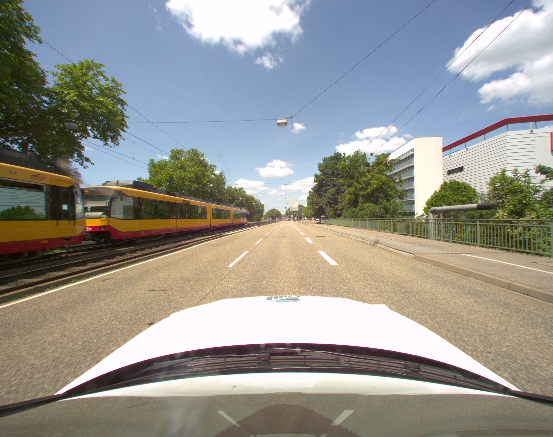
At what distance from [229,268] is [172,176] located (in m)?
40.5

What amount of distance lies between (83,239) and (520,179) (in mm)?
17900

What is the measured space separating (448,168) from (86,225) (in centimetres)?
9075

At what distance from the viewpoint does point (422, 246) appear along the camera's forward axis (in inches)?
359

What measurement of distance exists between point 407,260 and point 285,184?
34011mm

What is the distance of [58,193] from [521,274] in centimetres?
1490

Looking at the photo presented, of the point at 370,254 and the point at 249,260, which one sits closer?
the point at 249,260

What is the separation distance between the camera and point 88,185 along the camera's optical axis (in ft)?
31.0

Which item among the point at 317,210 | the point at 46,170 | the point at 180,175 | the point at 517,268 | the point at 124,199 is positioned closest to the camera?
the point at 517,268

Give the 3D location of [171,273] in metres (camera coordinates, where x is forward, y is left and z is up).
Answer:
(5.79, 3.05, -1.56)

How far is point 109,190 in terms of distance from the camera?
12107 millimetres

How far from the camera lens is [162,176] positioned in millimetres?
40226

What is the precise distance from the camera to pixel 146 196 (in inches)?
520

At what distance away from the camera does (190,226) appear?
18957 millimetres

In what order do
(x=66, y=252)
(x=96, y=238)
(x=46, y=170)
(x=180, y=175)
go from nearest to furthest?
(x=46, y=170), (x=66, y=252), (x=96, y=238), (x=180, y=175)

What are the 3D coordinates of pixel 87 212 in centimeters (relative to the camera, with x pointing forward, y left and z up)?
(927, 864, 22)

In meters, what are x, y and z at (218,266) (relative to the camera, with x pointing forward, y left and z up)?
(6.58, 1.96, -1.55)

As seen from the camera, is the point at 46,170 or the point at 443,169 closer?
the point at 46,170

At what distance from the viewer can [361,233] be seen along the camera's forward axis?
54.5 feet

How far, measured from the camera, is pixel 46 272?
259 inches

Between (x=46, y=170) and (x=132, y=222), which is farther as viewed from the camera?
(x=132, y=222)

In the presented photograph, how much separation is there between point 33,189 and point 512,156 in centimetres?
7922

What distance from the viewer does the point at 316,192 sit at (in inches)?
1991
